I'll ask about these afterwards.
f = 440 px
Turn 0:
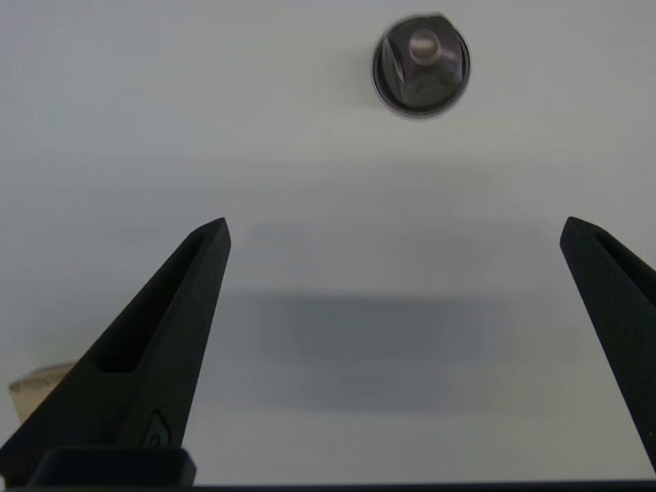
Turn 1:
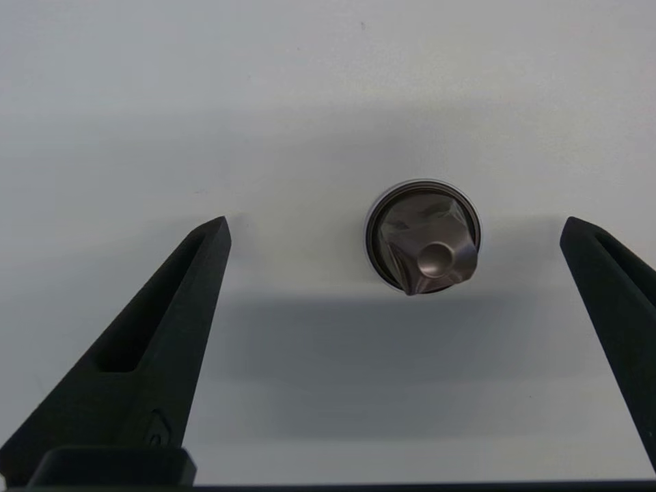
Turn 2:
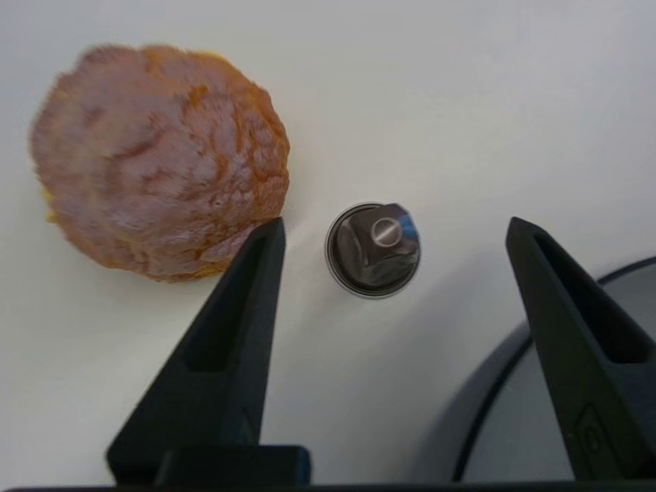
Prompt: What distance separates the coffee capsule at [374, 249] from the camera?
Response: 146mm

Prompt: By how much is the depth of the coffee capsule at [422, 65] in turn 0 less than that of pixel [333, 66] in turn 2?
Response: 50mm

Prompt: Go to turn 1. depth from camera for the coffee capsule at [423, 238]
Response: 108mm

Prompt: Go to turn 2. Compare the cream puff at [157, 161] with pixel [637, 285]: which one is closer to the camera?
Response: The cream puff at [157, 161]

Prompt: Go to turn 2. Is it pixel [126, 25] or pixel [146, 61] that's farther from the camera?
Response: Pixel [126, 25]

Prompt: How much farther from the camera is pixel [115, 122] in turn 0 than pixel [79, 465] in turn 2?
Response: 28mm

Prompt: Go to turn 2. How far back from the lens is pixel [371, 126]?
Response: 177mm

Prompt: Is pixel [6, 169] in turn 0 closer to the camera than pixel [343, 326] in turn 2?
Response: No

